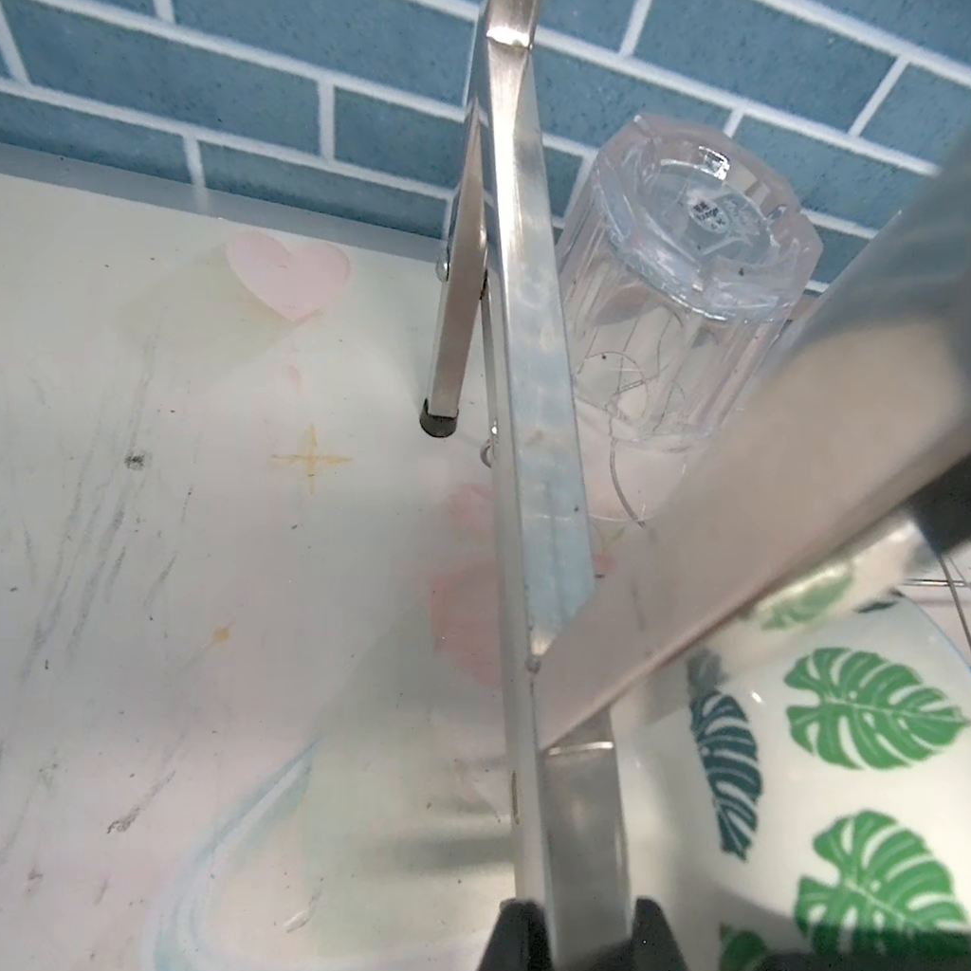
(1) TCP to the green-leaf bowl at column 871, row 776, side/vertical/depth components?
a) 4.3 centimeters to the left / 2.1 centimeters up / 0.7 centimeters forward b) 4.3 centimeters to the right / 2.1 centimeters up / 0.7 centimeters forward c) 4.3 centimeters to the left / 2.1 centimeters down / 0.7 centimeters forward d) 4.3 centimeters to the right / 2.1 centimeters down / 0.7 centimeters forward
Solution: b)
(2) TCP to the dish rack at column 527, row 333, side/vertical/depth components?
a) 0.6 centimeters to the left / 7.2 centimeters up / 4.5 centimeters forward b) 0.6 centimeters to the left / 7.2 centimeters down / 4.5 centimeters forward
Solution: a)
